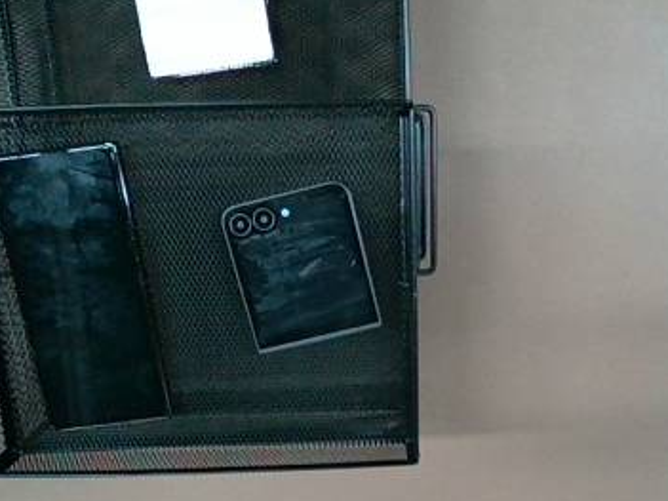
Check whether the width of the phone at pixel (61,200) is under 3 centimetres.
(1) No
(2) Yes
-> 1
how long is the thing, the phone at pixel (61,200)
(1) 10 centimetres
(2) 16 centimetres
-> 2
